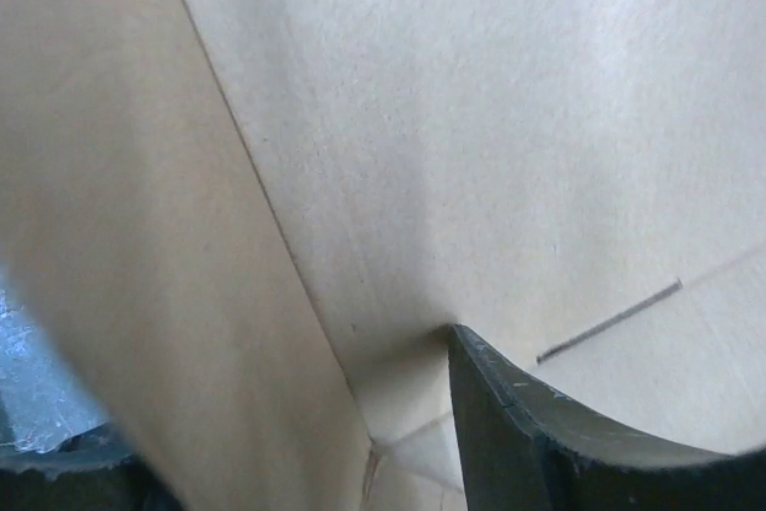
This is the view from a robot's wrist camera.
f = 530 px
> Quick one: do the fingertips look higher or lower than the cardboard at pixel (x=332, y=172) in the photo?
lower
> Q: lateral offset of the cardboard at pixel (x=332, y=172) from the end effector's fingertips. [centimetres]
left by 1.0 centimetres
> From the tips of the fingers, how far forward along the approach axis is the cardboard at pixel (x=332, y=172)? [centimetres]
6.2 centimetres
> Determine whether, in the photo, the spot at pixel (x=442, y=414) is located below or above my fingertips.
below
